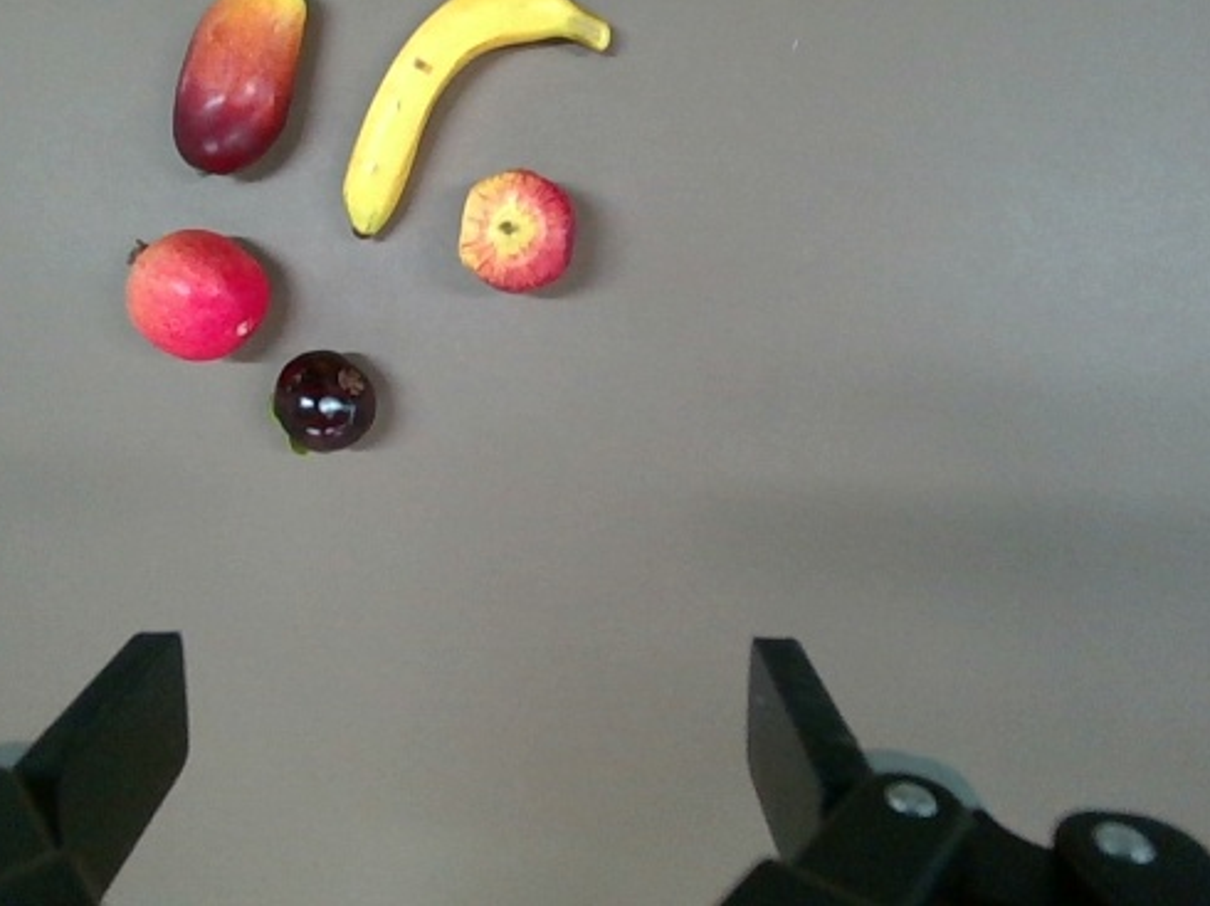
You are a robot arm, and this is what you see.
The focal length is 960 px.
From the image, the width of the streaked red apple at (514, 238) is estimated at 6.1 centimetres.
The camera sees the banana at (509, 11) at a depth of 55.2 centimetres.
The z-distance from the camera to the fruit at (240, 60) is 55.2 centimetres.
